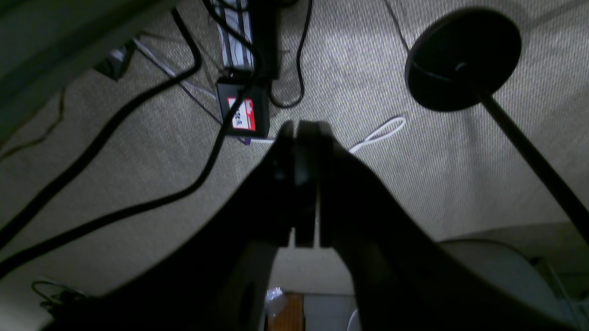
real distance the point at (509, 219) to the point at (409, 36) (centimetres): 80.2
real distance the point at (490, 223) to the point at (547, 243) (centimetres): 31.9
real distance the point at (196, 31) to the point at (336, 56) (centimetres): 28.7
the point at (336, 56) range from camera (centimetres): 59.6
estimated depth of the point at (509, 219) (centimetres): 96.2
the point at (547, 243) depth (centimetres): 105.6
